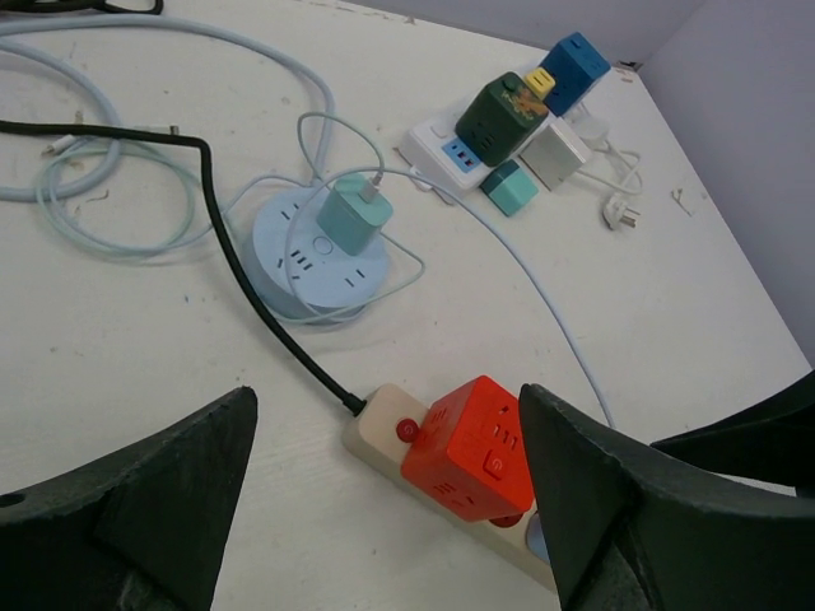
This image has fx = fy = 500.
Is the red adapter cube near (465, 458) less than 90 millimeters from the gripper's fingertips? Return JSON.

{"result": false}

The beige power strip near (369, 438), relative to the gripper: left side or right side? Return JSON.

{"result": "left"}

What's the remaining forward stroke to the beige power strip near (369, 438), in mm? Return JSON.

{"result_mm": 67}

